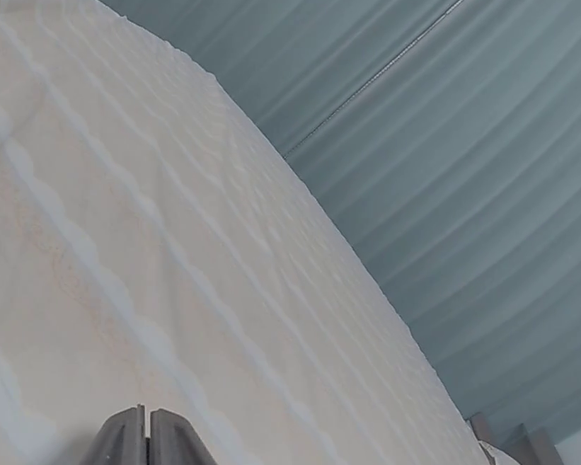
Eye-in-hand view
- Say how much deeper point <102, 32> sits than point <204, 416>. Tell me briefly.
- Around 0.254 m, I think.
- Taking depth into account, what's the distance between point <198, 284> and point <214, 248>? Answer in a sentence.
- They're about 0.055 m apart.
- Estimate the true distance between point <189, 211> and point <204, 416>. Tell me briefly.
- Around 0.162 m.
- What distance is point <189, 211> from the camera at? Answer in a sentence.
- It's about 0.274 m away.
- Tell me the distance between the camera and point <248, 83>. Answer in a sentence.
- It's roughly 1.360 m from the lens.
